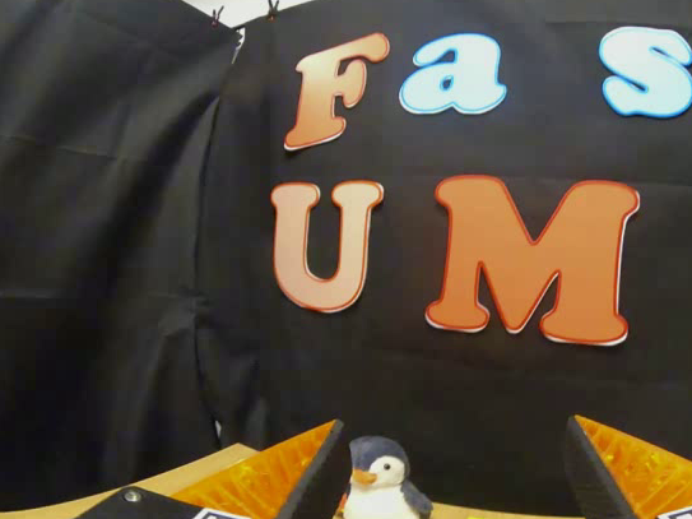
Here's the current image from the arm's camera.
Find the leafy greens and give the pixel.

no leafy greens visible

